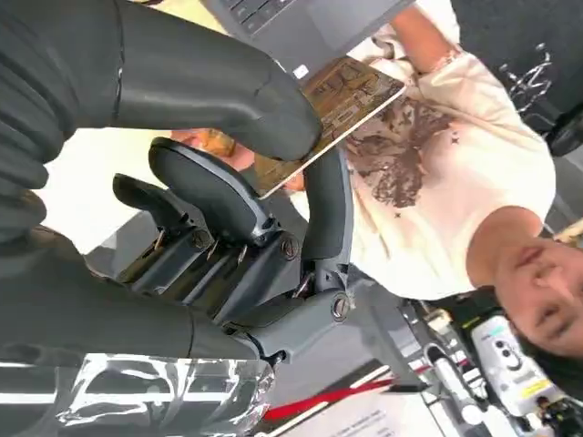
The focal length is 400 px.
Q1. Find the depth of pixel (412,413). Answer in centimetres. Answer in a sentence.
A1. From the viewpoint of this photo, pixel (412,413) is 588.5 centimetres away.

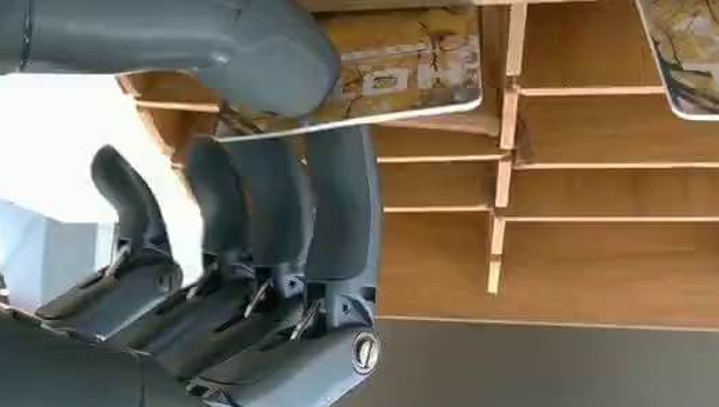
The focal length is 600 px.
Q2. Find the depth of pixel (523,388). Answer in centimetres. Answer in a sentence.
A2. From the viewpoint of this photo, pixel (523,388) is 31.9 centimetres away.

